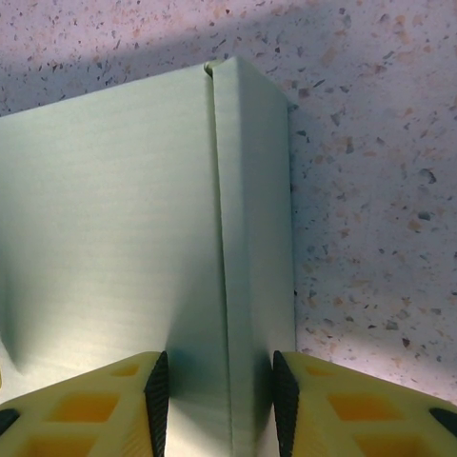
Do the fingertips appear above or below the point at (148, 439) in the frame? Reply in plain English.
In the frame, the fingertips are above the point at (148, 439).

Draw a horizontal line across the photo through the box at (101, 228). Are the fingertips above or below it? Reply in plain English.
The fingertips appear below the box at (101, 228) in the photo.

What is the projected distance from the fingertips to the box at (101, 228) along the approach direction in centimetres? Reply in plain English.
The forward offset of the box at (101, 228) from the gripper's fingertips along the gripper's pointing direction is 2.3 centimetres.

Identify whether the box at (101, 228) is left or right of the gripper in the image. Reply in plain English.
Relative to my fingers, the box at (101, 228) is on my left.

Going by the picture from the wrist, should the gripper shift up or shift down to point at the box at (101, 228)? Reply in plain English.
From the wrist cam's viewpoint, getting the tool on the box at (101, 228) means going up.

